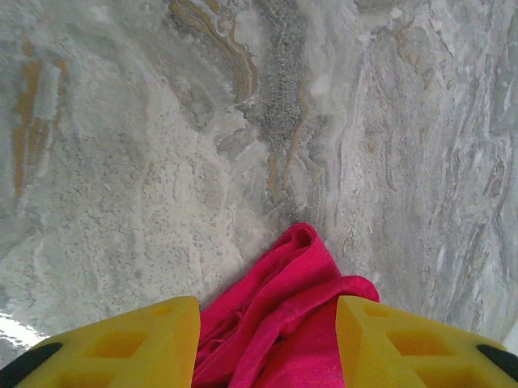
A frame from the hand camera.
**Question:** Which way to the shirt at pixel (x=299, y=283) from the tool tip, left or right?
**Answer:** right

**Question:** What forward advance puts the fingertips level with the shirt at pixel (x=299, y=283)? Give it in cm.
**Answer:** 8.3 centimetres

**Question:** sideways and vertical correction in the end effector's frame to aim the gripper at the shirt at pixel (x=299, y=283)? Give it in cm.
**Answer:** right: 2.0 centimetres, down: 6.1 centimetres

